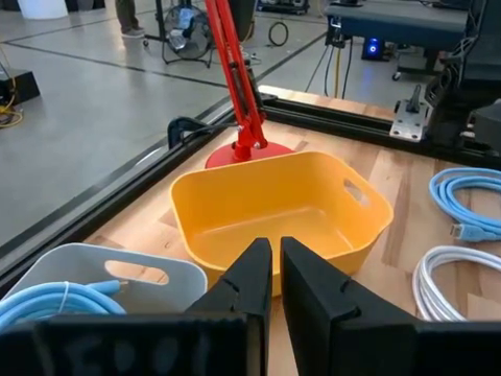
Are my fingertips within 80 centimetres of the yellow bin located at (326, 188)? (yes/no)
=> yes
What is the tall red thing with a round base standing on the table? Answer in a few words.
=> A red stand or arm
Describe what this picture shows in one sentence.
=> A gripper points at an empty yellow bin on a wooden table, with a pale bin holding a blue cable on the left and more coiled cables on the right.
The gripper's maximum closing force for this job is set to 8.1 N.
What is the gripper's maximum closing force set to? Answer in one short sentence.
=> The maximum closing force is set to 8.1 N.
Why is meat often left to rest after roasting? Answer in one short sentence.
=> Resting helps the meat keep its juices when it is cut.
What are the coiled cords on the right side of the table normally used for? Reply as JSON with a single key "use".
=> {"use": "connecting devices to a network"}
